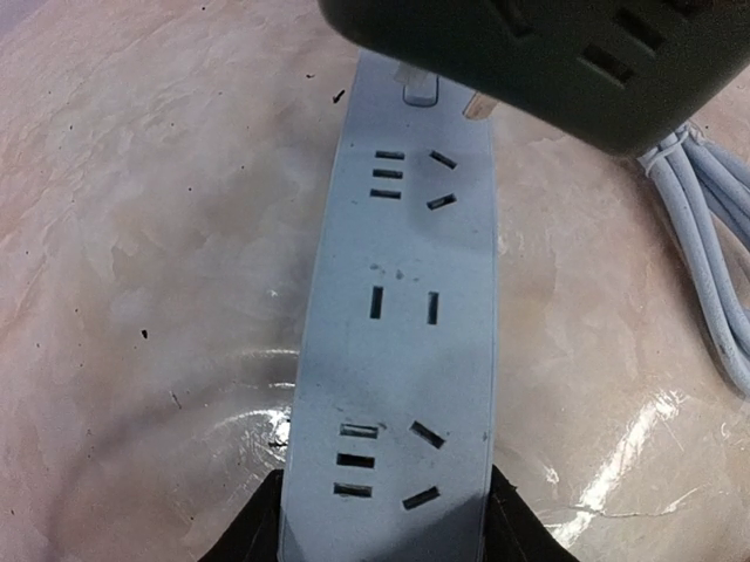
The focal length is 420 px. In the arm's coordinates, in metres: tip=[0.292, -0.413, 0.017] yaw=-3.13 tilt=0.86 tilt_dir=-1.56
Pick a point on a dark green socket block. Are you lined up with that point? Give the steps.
Dark green socket block: pixel (615, 70)
Spot straight below the gripper: (381, 486)
Error right in the picture: about 0.031 m
Error up in the picture: about 0.049 m
Picture right, in the arm's axes = (cos(yaw), sin(yaw)) = (cos(-3.13), sin(-3.13)) = (-1.000, -0.012)
Picture up, in the arm's axes = (-sin(yaw), cos(yaw)) = (0.012, -1.000)
Move = error right * picture right + error up * picture up = 0.031 * (-1.000, -0.012) + 0.049 * (0.012, -1.000) = (-0.030, -0.049) m
Target = tip + move = (0.292, -0.413) + (-0.030, -0.049) = (0.262, -0.462) m
Distance to move = sqrt((-0.030)^2 + (-0.049)^2) = 0.057 m
Lined up (within 0.02 m)? 0.057 >= 0.02, so no
